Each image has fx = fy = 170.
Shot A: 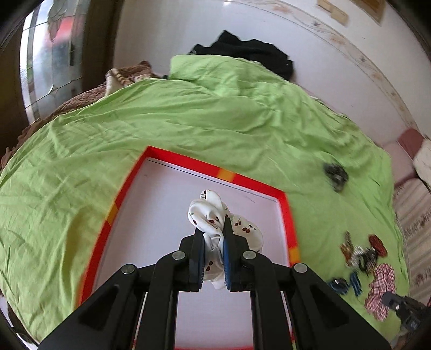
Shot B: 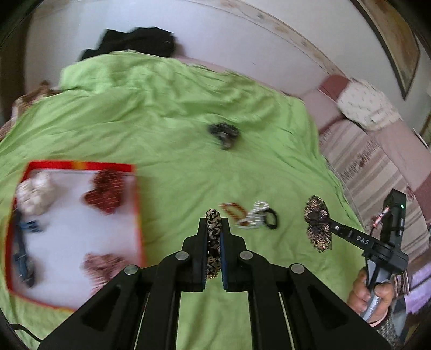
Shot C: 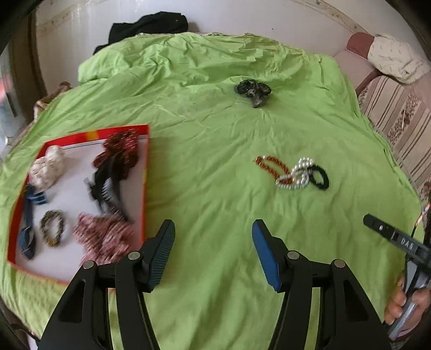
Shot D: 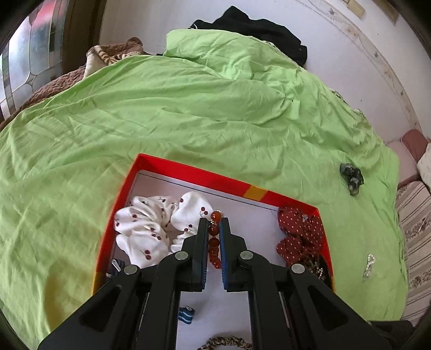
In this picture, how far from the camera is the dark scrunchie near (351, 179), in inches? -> 14.0in
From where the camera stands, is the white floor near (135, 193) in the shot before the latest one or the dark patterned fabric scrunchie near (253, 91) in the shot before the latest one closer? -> The white floor
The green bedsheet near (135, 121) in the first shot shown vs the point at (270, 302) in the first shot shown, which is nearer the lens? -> The point at (270, 302) in the first shot shown
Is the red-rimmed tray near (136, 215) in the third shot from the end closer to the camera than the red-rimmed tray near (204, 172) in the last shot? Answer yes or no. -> No
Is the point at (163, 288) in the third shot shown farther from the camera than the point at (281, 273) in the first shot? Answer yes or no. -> Yes
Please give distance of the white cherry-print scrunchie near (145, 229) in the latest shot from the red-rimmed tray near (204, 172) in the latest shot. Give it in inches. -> 3.4in
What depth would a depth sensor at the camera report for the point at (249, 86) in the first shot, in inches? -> 18.9in
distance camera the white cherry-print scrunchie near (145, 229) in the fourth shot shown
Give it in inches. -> 4.2in
